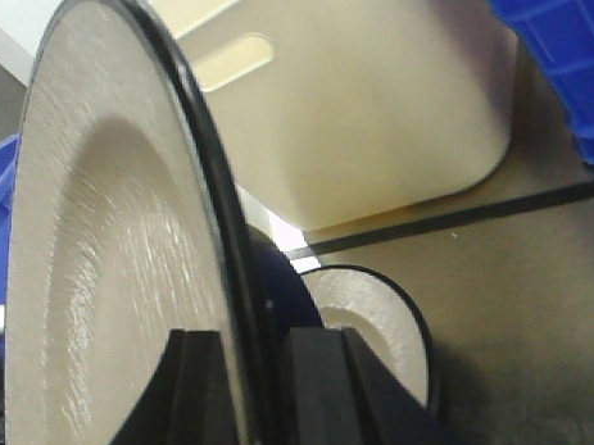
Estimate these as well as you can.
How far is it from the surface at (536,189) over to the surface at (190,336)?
394 millimetres
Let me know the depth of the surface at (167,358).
104 millimetres
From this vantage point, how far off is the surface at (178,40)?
415 millimetres
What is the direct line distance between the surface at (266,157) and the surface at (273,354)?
420 millimetres
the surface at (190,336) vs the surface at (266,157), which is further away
The surface at (266,157)
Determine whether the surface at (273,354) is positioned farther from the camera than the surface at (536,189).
Nope
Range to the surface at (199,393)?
95 millimetres
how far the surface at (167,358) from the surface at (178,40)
348 millimetres
